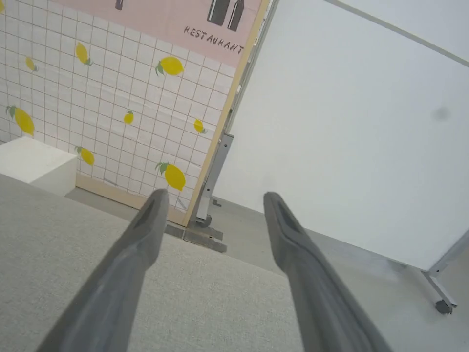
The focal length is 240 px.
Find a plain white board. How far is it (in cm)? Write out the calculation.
Location: (358, 147)
Endpoints: (344, 241), (415, 42)
Apparent size = √((415 - 344)² + (241 - 42)²) = 211 px
True size ≈ 81.1 cm
Depth = focal length × true size / apparent size = 240 × 81.1 / 211 = 92.2 cm
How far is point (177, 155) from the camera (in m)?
0.829
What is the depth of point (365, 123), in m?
0.868
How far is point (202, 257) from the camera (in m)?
0.385
